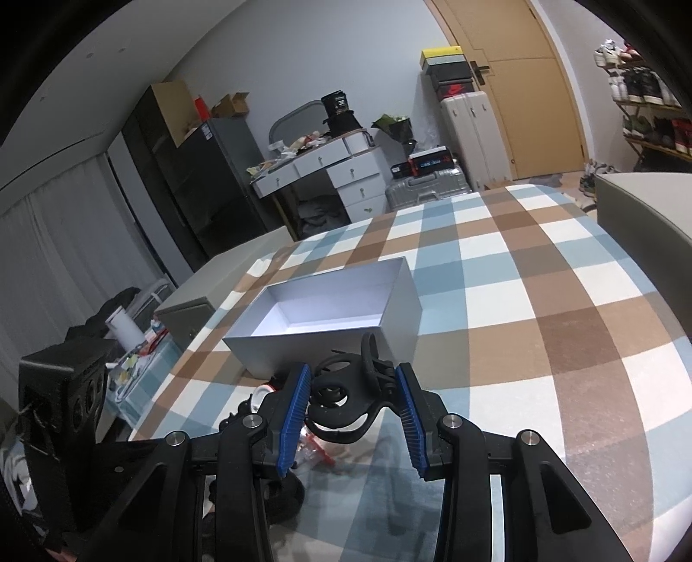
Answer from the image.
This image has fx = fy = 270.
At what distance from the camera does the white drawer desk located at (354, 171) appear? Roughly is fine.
Relative to the camera, the white drawer desk located at (354, 171) sits at a depth of 1625 millimetres.
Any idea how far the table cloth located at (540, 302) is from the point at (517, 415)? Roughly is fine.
Taking depth into account, the table cloth located at (540, 302) and the point at (517, 415) are 117 millimetres apart.
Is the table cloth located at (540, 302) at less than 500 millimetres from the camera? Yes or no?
yes
